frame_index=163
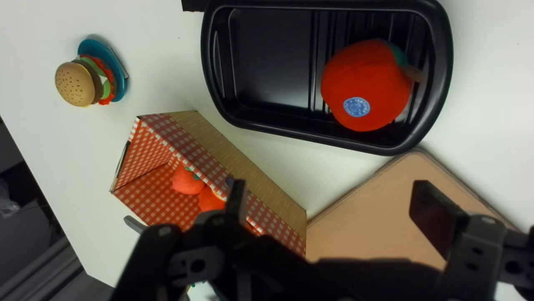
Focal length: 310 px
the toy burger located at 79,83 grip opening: 99 millimetres.
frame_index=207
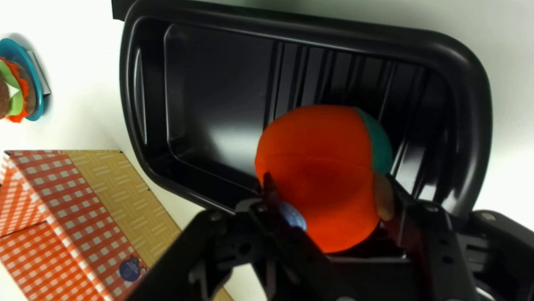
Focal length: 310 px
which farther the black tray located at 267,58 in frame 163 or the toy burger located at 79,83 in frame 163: The toy burger.
